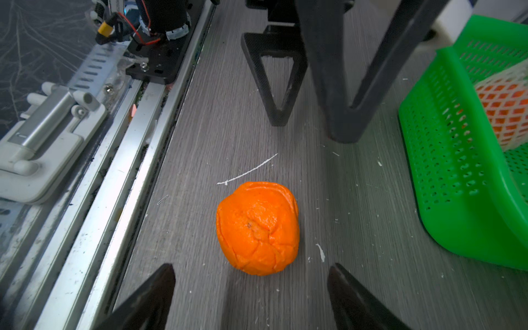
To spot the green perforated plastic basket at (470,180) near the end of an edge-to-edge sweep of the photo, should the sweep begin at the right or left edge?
left

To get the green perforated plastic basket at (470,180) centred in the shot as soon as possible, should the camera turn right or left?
right

